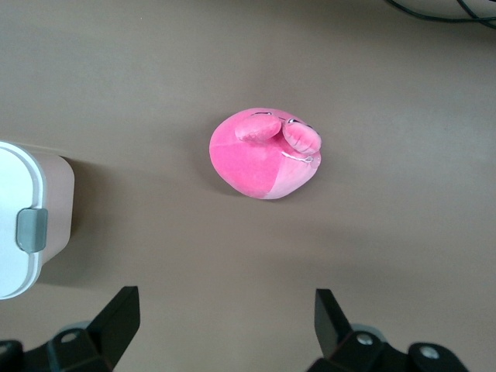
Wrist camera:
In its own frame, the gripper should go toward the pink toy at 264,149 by 0.034 m right and 0.083 m up.
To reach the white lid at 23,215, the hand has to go left.
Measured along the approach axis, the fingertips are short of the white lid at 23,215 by 0.260 m.
